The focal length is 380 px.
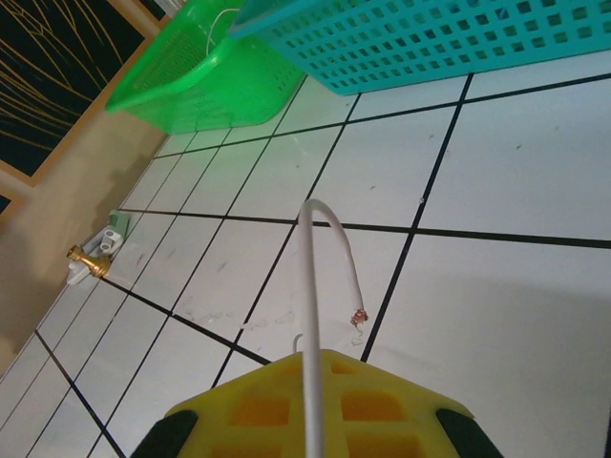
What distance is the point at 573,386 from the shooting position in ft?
0.444

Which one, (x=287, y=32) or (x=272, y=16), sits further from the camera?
(x=287, y=32)

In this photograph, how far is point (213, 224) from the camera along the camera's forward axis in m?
0.367

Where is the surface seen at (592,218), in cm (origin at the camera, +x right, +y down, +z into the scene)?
(12.4, -0.6, 16.1)

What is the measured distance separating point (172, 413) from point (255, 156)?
34.6 centimetres

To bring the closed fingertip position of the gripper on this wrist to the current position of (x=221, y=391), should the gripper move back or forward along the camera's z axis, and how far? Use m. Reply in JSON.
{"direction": "back", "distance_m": 0.022}

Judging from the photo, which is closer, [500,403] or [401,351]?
[500,403]

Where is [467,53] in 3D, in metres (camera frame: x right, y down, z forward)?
(0.102, -0.112, 0.235)

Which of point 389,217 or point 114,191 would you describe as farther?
point 114,191

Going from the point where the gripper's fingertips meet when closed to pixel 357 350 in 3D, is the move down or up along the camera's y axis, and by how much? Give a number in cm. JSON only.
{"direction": "down", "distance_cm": 2.7}

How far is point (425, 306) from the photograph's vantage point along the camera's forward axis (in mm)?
187

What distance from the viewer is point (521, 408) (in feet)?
0.462

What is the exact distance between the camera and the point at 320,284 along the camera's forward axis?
23.9 cm

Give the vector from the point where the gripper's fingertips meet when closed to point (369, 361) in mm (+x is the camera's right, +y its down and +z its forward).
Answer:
(31, 30, 97)

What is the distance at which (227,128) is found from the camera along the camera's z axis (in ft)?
1.567

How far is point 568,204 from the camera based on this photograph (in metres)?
0.171

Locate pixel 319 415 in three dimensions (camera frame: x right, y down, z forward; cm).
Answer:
(0.2, 3.0, 6.2)

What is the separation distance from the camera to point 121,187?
0.653 meters

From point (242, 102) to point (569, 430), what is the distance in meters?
0.360

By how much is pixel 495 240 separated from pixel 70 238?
63.3cm

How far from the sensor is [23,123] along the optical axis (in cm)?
55.5

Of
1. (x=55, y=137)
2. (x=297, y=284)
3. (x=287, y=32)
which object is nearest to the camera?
(x=297, y=284)

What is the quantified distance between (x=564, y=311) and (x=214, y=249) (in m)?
0.268

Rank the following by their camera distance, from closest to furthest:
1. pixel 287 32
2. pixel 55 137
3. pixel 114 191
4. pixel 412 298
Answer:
1. pixel 412 298
2. pixel 287 32
3. pixel 55 137
4. pixel 114 191

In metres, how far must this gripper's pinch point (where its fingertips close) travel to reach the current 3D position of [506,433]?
0.096

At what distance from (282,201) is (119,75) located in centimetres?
50.4

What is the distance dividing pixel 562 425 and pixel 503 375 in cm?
2.4
